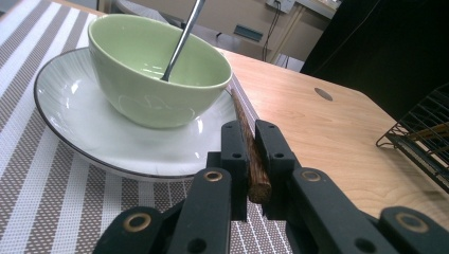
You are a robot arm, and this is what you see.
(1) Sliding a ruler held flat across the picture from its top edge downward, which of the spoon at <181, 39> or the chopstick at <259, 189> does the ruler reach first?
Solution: the spoon
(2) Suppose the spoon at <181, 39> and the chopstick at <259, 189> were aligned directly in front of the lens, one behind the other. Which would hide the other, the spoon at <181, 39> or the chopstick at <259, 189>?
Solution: the chopstick
